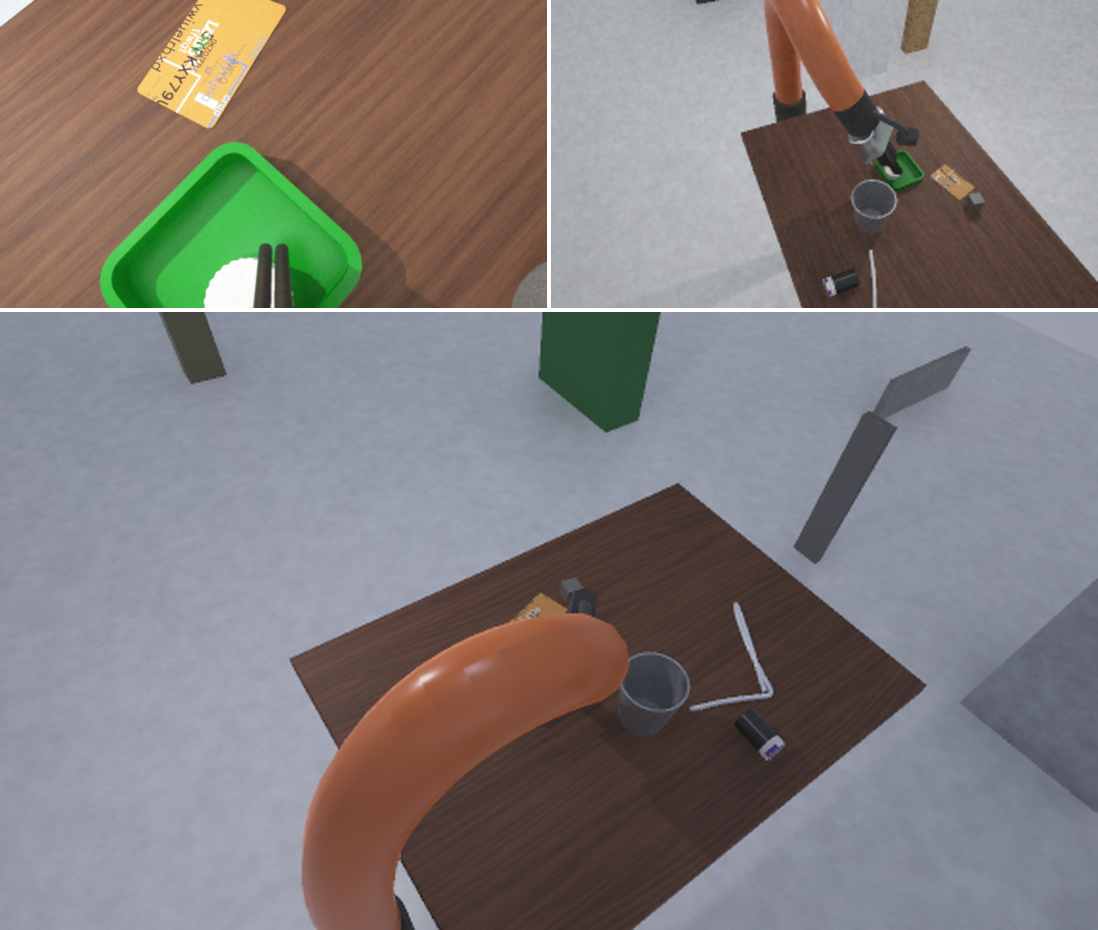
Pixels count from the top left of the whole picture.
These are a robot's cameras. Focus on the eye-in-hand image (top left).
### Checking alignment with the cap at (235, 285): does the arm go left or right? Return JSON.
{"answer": "left"}

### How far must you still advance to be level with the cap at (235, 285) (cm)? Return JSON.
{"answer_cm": 0.8}

